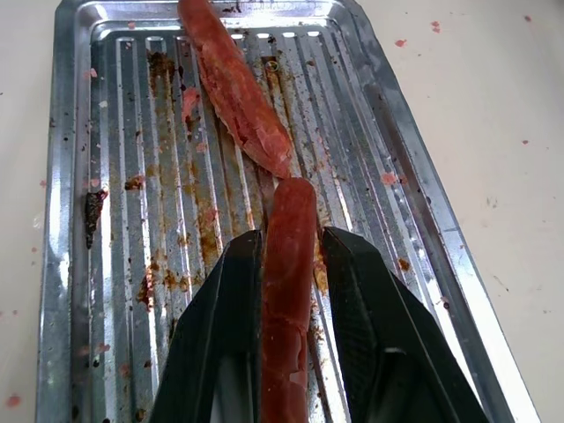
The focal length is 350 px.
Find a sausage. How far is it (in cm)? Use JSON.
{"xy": [251, 121], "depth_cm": 14.1}
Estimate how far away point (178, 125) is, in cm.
15.4
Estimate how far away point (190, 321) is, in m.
0.06
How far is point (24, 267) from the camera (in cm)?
12.9
